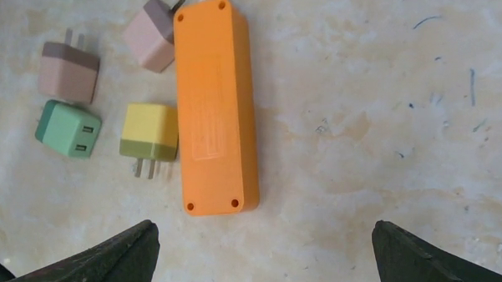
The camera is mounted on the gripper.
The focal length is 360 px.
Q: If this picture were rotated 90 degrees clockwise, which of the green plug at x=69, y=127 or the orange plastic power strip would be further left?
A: the green plug
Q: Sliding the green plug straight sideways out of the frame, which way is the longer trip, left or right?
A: right
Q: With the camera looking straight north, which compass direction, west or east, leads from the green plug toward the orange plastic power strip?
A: east
